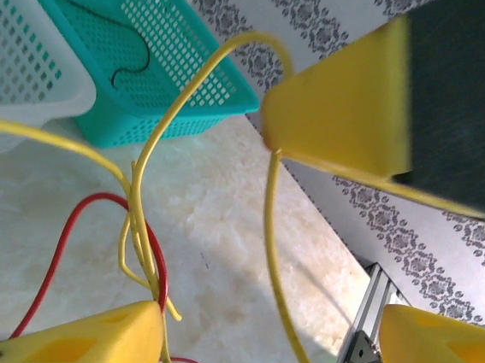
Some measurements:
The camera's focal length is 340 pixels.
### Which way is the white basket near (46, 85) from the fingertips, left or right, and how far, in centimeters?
20.0 centimeters to the left

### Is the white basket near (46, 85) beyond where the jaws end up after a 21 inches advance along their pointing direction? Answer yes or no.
No

